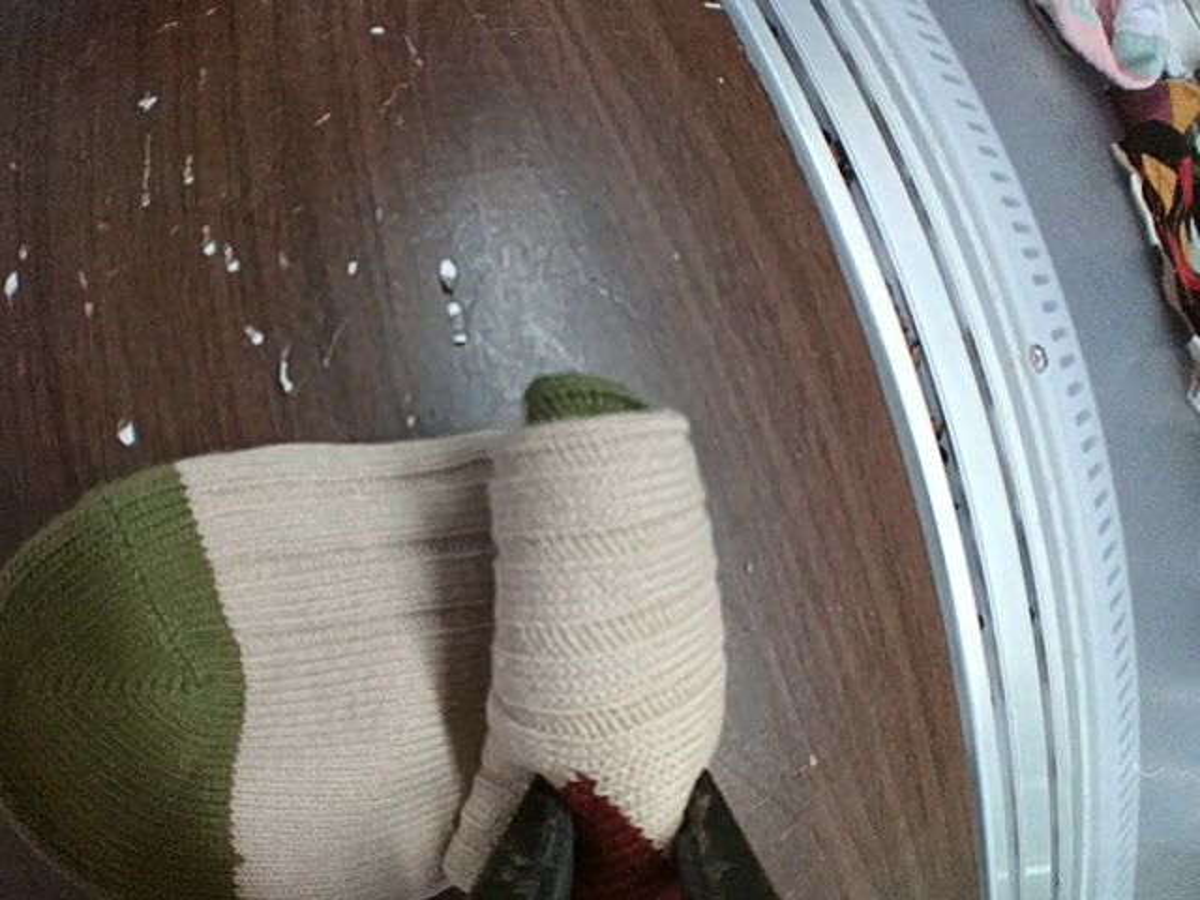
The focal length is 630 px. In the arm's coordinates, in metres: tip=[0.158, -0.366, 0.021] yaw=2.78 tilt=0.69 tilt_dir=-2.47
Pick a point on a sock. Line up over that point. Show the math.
Sock: at (606, 704)
Going straight down, the gripper lands at: (623, 795)
Gap right in the picture ≈ -0.011 m
Gap up in the picture ≈ 0.020 m
Picture right, in the arm's axes = (cos(yaw), sin(yaw)) = (cos(2.78), sin(2.78)) = (-0.935, 0.354)
Picture up, in the arm's axes = (-sin(yaw), cos(yaw)) = (-0.354, -0.935)
Move = gap right × picture right + gap up × picture up = -0.011 × (-0.935, 0.354) + 0.020 × (-0.354, -0.935) = (0.003, -0.023) m
Goal = tip + move = (0.158, -0.366) + (0.003, -0.023) = (0.161, -0.389) m
Distance to move = √(0.003² + (-0.023)²) = 0.023 m
Lined up to begin with (within 0.02 m)? 0.023 ≥ 0.02, so no
